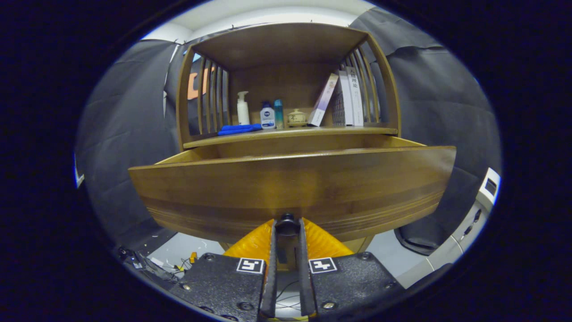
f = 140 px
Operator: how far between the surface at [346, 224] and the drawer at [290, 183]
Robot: 95 mm
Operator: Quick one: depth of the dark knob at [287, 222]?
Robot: 127 mm
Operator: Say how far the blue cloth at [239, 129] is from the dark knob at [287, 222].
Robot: 442 mm
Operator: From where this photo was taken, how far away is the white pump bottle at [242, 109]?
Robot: 518 mm
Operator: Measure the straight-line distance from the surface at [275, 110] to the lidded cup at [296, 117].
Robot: 106 mm
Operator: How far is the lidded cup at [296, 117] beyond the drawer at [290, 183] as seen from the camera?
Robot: 392 mm
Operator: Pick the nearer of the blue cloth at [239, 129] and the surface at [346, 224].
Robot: The surface at [346, 224]
